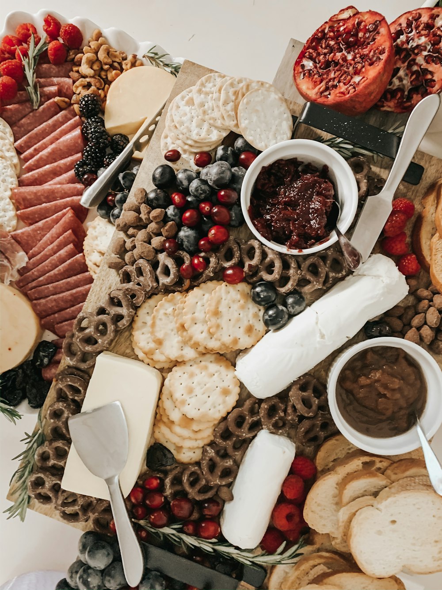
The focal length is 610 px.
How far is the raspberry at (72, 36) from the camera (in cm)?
66.6
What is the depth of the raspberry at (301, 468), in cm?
58.3
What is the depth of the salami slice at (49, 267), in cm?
66.7
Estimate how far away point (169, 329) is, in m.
0.577
